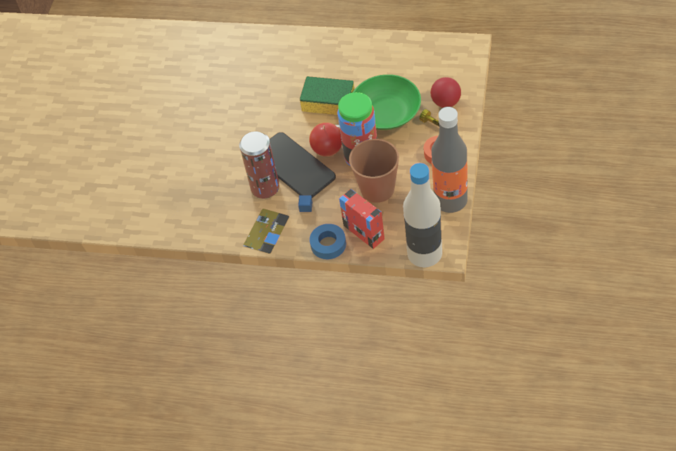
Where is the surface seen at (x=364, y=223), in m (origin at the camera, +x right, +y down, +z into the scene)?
(0.045, -0.003, 2.007)

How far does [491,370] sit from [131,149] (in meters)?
1.15

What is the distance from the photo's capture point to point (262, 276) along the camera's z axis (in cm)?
315.6

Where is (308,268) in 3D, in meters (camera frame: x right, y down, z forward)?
(-0.052, 0.075, 2.071)

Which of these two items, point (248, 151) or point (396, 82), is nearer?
point (248, 151)

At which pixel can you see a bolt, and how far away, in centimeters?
(427, 118), 219.0 centimeters

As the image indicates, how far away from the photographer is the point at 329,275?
10.295ft

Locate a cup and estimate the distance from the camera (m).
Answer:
(375,164), 2.119 m

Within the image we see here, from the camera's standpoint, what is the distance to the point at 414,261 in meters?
2.02

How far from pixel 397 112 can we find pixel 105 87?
58.4 centimetres

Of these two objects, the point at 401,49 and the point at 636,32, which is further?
the point at 636,32

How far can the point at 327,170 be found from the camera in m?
2.15

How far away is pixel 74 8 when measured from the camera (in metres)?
3.82

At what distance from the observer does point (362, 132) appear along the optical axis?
6.789 feet

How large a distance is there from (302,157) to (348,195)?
0.623 feet

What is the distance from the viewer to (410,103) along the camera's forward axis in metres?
2.22

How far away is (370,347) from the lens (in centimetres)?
300.0

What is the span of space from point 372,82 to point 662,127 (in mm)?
1366

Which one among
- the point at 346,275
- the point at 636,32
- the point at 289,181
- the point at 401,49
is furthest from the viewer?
the point at 636,32
